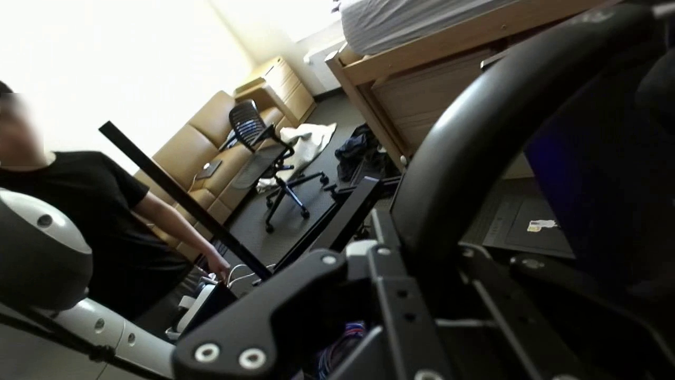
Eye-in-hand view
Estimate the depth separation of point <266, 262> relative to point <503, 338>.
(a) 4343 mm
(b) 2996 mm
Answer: (b)
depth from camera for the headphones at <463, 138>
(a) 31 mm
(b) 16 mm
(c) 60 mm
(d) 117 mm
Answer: (d)
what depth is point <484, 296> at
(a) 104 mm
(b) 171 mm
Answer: (a)
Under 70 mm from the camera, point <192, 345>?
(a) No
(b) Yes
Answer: (a)
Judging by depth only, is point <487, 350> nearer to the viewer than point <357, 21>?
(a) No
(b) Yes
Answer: (b)
